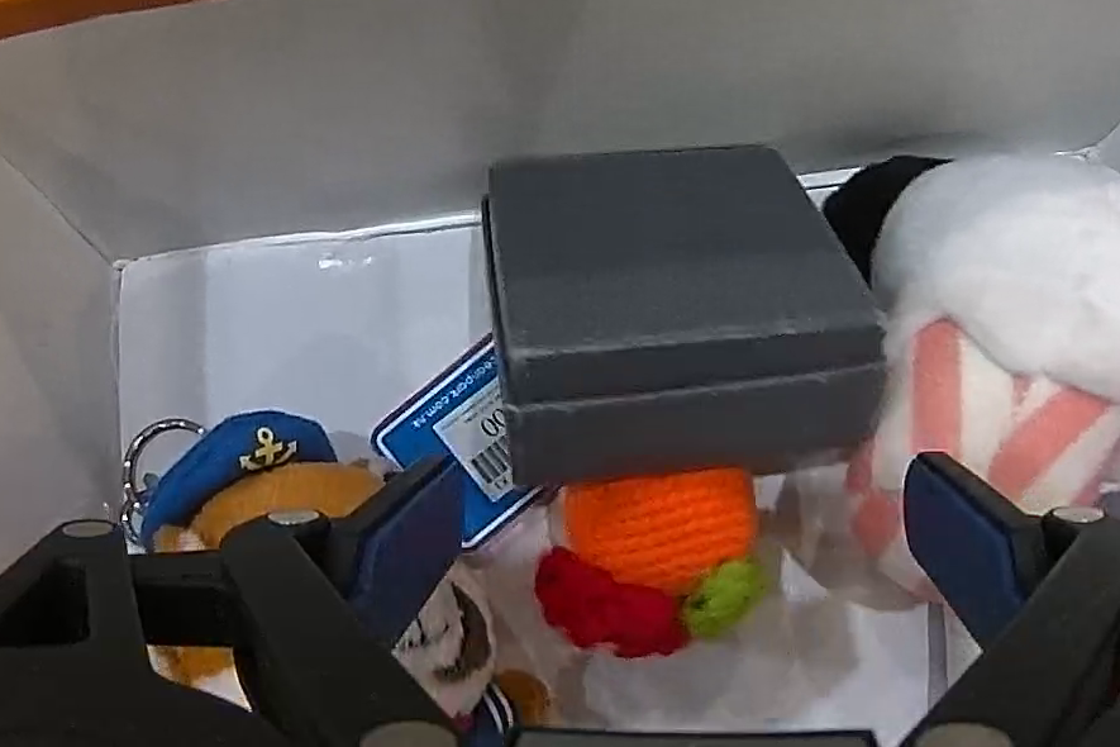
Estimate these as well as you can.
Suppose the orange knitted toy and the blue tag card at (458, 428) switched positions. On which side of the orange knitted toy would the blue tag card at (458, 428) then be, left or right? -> right
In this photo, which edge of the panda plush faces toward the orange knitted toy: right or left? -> left
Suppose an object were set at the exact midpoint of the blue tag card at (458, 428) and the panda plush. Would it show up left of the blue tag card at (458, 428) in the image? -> no
